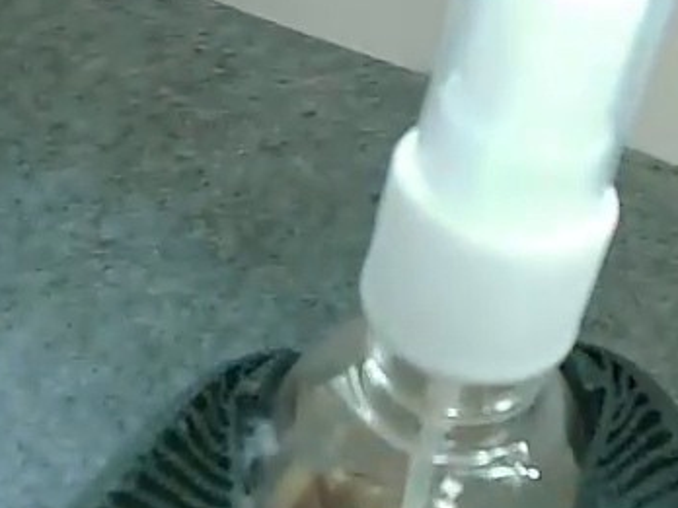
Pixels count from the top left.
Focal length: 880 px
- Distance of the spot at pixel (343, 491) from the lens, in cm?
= 9.7
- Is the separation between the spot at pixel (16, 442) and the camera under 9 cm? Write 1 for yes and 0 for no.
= 0
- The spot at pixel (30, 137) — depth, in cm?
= 28.6
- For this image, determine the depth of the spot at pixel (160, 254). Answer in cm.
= 25.0
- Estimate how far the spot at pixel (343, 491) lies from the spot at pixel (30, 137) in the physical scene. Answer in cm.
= 22.1
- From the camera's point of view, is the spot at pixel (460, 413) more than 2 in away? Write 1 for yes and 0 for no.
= 1
